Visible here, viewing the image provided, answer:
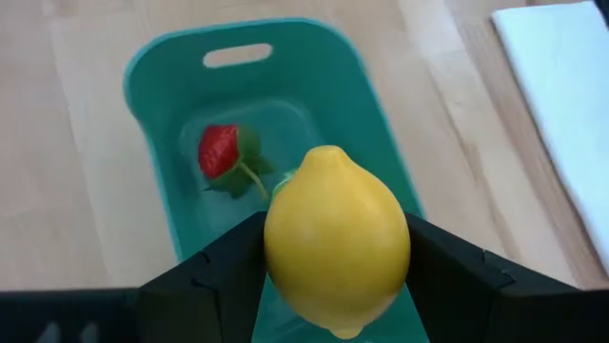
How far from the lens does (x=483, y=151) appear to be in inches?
8.98

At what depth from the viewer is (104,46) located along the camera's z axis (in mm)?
178

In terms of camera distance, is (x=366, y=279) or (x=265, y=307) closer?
(x=366, y=279)

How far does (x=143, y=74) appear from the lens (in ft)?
0.418

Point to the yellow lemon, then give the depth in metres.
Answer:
(335, 250), 0.083 metres

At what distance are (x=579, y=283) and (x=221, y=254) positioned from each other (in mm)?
270

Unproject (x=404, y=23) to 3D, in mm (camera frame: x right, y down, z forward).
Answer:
(77, -118, 239)

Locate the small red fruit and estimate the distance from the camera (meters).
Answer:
(218, 151), 0.151 meters

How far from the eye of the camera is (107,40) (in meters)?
0.179

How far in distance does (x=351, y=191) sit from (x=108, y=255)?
135 mm

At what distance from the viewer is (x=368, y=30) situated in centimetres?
22.9

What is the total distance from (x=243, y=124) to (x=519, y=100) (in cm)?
22.4

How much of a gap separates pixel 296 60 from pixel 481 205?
16.2cm

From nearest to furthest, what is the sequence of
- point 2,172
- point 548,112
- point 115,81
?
point 2,172
point 115,81
point 548,112

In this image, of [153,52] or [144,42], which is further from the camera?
[144,42]

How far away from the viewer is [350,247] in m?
0.082

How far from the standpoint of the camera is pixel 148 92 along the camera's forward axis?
0.444 feet

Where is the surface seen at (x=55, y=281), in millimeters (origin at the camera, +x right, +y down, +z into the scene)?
(-120, 51, 145)

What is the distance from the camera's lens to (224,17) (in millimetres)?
201
